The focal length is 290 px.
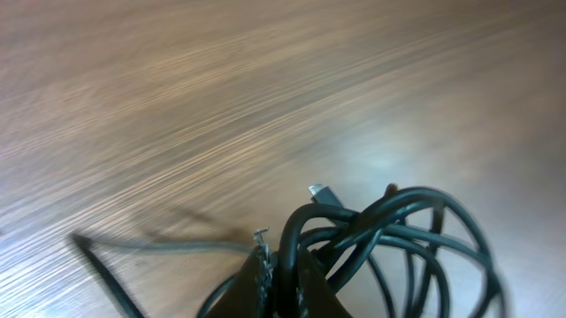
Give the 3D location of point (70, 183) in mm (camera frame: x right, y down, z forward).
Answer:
(-157, 17, 209)

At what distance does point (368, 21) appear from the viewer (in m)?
0.34

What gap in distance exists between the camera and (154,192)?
0.23 meters

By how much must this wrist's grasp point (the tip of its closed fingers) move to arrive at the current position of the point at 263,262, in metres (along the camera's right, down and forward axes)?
(-0.004, -0.005, -0.016)

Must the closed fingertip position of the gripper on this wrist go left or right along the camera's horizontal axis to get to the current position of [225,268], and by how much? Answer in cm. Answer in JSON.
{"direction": "left", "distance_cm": 4.5}

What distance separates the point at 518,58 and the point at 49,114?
0.58 metres

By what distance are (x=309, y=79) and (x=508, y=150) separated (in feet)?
0.92

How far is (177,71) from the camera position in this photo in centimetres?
25.5

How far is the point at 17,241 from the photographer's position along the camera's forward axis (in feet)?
0.63

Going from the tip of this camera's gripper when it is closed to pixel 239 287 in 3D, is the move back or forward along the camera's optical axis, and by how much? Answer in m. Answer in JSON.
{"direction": "back", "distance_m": 0.030}

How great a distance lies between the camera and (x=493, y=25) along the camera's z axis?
42.3 cm

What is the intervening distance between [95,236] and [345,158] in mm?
222

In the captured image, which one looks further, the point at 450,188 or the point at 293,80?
the point at 450,188

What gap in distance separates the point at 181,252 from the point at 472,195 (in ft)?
1.04

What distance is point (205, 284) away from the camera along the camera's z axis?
220mm

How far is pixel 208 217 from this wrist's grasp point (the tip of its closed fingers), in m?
0.15

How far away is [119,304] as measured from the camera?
0.657 feet

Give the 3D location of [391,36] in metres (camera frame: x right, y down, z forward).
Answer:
(0.132, -0.151, 0.349)

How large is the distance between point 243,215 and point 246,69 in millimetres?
139

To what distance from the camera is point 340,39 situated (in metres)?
0.32

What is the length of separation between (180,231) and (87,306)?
75mm

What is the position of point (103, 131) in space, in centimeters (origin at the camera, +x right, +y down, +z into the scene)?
(-14.2, -2.3, 22.5)

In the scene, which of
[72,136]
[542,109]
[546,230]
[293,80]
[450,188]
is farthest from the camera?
[542,109]

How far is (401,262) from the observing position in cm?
27.8

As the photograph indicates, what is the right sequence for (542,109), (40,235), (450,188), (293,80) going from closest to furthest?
(40,235)
(293,80)
(450,188)
(542,109)

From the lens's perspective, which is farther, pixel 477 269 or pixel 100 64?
pixel 477 269
